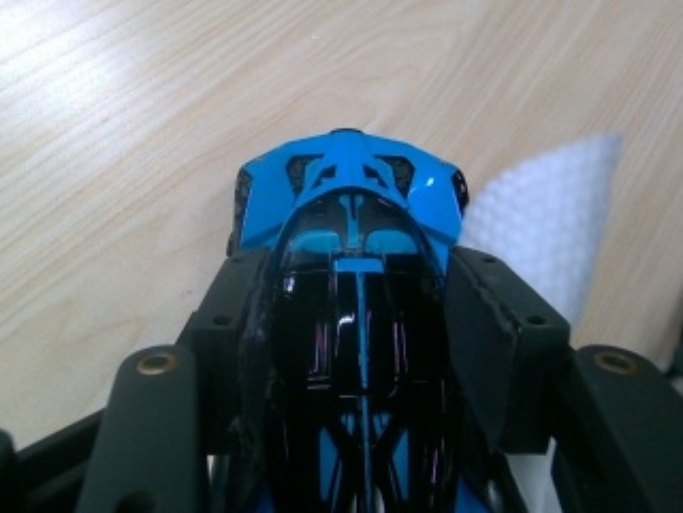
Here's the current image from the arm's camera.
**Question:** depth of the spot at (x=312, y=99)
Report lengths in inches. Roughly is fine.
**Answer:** around 7 in

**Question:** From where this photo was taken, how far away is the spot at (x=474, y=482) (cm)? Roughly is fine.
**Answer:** around 8 cm

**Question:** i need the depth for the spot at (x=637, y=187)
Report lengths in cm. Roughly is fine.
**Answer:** around 17 cm

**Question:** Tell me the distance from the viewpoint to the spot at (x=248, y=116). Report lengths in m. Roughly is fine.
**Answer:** around 0.18 m

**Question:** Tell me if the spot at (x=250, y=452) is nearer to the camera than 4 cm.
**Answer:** nope

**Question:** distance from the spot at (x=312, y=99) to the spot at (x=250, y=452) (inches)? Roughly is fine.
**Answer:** around 6 in

